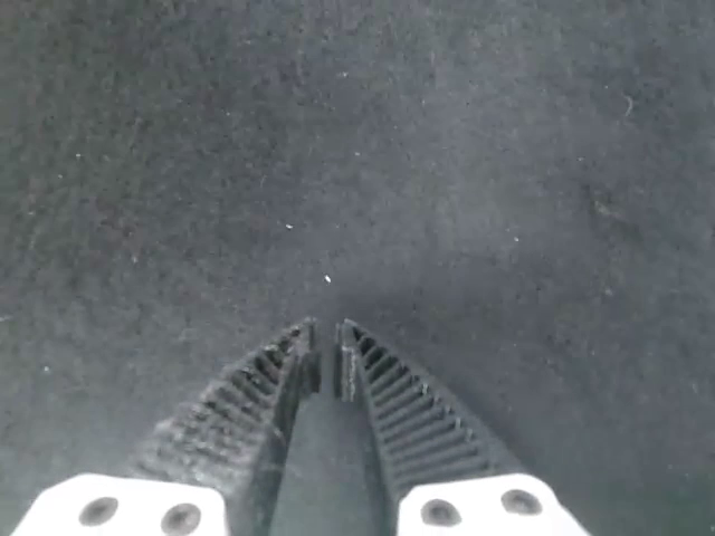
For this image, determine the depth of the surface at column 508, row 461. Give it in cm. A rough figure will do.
8 cm

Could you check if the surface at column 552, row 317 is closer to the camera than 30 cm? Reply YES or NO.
YES

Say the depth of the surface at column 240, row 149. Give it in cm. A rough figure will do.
14 cm

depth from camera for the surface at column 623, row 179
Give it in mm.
139 mm

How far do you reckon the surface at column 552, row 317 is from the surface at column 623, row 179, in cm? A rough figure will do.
4 cm

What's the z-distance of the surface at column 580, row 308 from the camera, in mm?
137 mm

